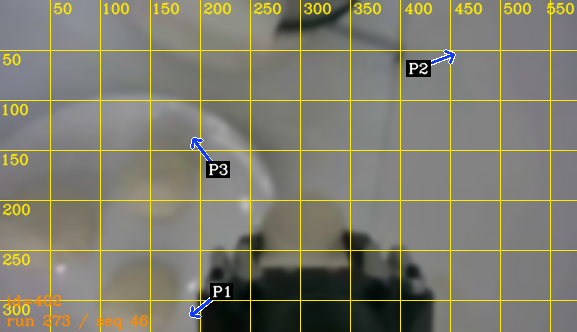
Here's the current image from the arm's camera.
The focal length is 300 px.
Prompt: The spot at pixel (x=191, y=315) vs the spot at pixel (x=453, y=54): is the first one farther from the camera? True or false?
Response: false

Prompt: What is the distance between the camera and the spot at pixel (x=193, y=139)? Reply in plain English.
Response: Along the camera's viewing axis, the spot at pixel (x=193, y=139) is 354 millimetres out.

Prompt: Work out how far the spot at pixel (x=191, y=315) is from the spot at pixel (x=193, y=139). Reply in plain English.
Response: A straight line from the spot at pixel (x=191, y=315) to the spot at pixel (x=193, y=139) would be 213 millimetres long.

